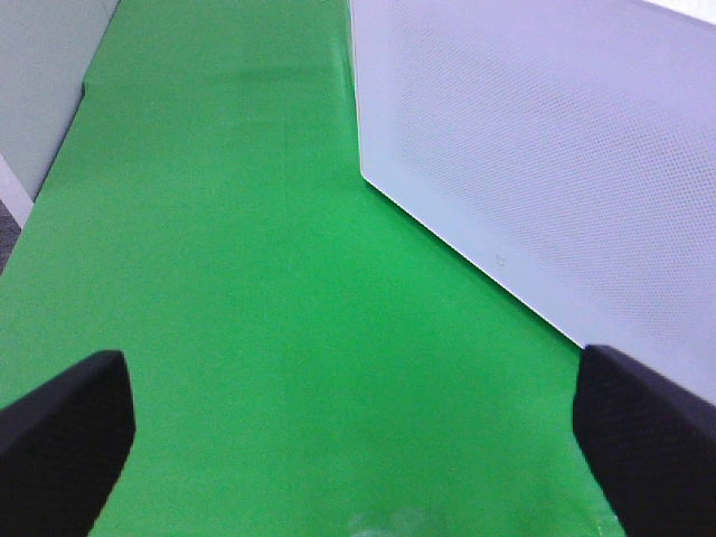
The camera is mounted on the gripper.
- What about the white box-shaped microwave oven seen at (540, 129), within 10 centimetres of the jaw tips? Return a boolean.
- False
